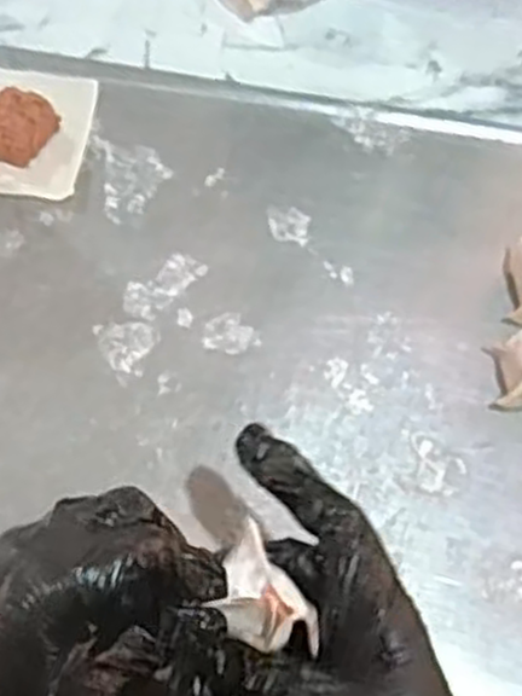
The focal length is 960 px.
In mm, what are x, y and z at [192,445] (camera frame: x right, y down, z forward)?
(-34, 47, 462)

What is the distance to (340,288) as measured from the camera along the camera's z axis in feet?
1.67

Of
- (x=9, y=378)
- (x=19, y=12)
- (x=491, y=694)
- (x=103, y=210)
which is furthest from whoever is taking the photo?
(x=19, y=12)

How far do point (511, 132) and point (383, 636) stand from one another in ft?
1.11

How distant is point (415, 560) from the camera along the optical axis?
451 mm

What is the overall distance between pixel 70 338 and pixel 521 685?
264 mm

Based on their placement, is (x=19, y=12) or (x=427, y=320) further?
(x=19, y=12)

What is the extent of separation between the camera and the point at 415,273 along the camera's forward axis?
51.6 centimetres

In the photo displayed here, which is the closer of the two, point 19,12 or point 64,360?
point 64,360

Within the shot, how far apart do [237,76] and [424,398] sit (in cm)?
22.7

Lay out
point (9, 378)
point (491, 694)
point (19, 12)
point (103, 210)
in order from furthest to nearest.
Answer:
point (19, 12) → point (103, 210) → point (9, 378) → point (491, 694)

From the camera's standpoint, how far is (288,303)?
501mm

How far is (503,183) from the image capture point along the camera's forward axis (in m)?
0.55

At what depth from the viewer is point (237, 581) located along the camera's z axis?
33.7 cm

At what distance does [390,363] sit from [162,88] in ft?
0.68

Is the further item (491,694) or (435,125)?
(435,125)

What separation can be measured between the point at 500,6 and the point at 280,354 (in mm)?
278

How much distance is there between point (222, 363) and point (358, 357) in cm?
6.8

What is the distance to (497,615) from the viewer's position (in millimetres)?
442

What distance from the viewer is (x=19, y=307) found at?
0.49 m

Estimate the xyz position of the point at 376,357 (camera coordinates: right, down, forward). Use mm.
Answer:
(57, 5, 493)

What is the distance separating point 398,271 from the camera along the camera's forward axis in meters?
0.52

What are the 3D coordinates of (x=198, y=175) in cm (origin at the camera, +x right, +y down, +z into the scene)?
(-3.5, -9.5, 53.1)
